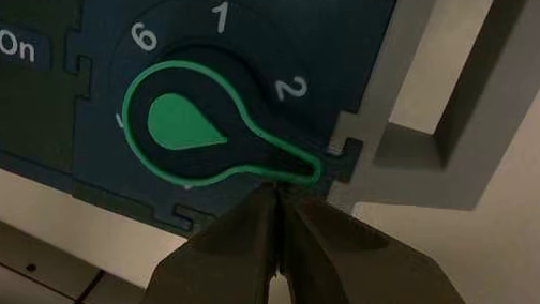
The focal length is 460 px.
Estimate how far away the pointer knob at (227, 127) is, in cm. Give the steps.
Real size ~ 4.1 cm
Edges: (164, 179), (262, 100)
Size in pixels = sqrt((262 - 164)**2 + (179 - 100)**2) = 126 px
Distance from the camera = focal length * real size / size in pixels = 460 * 4.1 / 126 = 15.0 cm
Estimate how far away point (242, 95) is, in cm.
13.3
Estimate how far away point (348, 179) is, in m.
0.155
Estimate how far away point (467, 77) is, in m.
0.148
